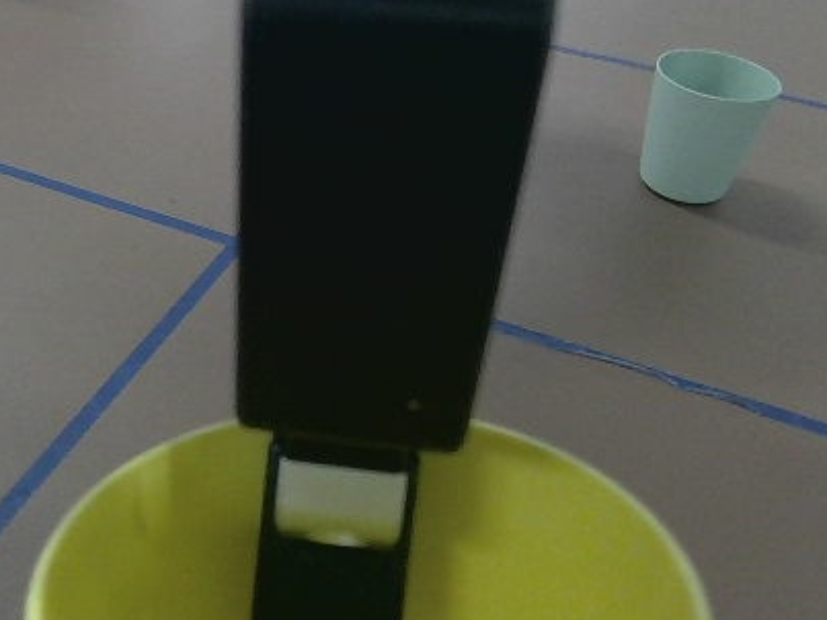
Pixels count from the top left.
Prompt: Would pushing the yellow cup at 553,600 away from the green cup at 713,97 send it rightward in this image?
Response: No

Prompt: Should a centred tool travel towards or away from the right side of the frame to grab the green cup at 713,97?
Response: Towards

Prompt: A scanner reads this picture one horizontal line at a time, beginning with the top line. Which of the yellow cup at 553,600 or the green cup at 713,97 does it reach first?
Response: The green cup

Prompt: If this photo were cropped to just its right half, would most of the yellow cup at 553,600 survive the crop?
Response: Yes

